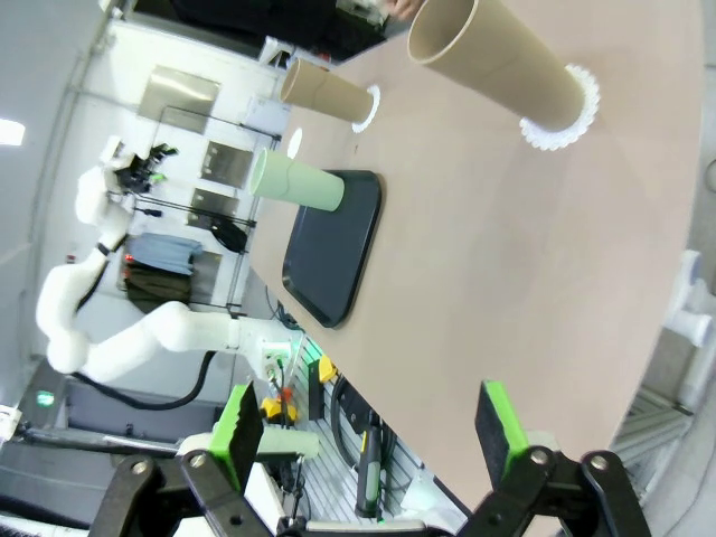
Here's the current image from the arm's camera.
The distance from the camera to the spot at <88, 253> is 3.70 meters.
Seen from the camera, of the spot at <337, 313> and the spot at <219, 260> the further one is the spot at <219, 260>.
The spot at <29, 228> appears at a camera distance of 2.93 meters.
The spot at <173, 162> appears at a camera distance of 3.89 meters.
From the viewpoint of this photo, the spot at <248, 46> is 3.94 meters away.
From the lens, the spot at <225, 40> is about 3.80 meters away.
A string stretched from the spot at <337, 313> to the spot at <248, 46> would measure 4.44 meters.
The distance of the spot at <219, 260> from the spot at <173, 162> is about 1.22 meters.
